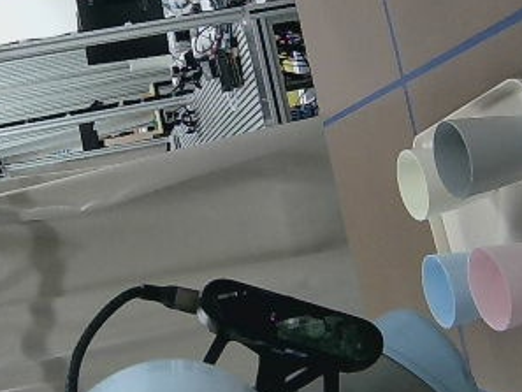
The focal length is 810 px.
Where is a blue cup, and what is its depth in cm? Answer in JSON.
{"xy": [449, 297], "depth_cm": 82.4}
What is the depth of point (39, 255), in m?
1.946
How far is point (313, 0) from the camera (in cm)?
136.1
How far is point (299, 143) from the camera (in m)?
1.982
